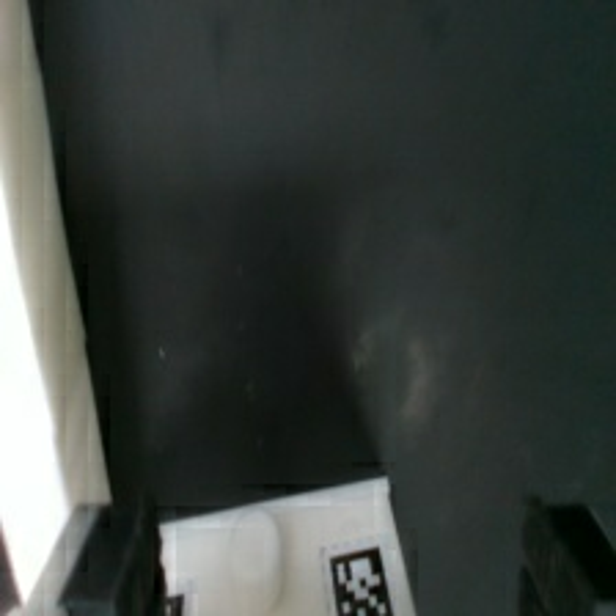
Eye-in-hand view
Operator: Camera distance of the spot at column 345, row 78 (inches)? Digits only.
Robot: 6
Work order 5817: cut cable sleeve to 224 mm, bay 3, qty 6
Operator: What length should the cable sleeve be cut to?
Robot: The cable sleeve should be cut to 224 mm.
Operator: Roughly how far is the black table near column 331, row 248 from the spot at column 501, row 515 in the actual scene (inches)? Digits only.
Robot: 5
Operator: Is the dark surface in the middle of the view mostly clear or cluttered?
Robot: It's mostly clear, with just a few faint marks on it.
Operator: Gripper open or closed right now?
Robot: The gripper is open, with its fingers wide apart.
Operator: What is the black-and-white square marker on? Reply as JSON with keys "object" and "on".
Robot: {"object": "black-and-white square marker", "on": "white panel"}
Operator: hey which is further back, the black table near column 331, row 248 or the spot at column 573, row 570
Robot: black table near column 331, row 248
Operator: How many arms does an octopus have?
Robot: An octopus has eight arms.
